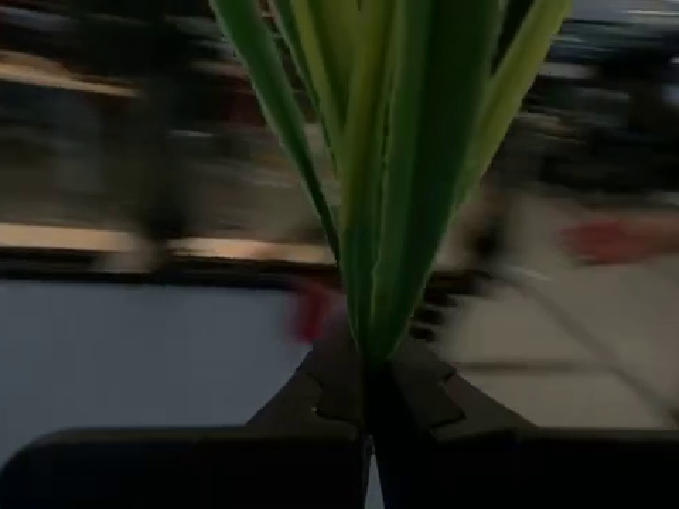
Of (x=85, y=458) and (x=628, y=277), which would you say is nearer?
(x=85, y=458)

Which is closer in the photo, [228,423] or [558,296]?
[228,423]

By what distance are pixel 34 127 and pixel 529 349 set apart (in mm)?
3516

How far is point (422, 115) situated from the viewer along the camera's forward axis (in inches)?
2.94

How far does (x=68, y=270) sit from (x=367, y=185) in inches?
30.06

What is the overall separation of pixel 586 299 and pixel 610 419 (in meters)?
1.212

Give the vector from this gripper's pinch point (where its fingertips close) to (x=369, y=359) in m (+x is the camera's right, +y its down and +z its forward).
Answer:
(-0.002, -0.001, -0.027)

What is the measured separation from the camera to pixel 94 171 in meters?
2.951

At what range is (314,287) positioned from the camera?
2.199ft

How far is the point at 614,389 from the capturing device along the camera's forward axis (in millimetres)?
2198

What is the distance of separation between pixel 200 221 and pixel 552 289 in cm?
287.5

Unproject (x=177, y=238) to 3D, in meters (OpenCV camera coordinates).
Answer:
(-0.267, -0.027, 0.747)

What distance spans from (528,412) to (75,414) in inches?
73.56

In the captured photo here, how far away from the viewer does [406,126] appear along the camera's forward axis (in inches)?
2.97

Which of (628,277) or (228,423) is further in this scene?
(628,277)

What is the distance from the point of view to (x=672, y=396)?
7.323ft

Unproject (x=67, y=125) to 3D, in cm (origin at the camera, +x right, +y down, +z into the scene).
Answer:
(-187.9, -89.3, 309.1)

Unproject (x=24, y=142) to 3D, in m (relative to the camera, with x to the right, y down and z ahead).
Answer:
(-2.283, -0.816, 3.235)

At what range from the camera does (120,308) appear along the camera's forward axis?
674 millimetres

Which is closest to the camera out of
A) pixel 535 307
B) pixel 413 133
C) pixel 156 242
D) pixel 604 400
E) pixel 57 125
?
pixel 413 133

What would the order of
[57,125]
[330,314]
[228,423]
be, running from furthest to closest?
[57,125] > [330,314] > [228,423]

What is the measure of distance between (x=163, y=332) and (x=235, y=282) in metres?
0.174

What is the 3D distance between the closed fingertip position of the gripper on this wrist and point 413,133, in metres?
0.053

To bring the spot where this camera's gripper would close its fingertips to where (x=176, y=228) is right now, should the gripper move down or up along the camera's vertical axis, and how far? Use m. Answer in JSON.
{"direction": "up", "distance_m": 0.062}

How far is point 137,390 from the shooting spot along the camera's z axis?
0.545 m

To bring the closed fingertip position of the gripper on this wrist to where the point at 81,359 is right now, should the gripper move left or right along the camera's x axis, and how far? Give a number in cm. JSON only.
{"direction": "left", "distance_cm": 33.4}

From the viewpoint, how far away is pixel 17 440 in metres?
0.454
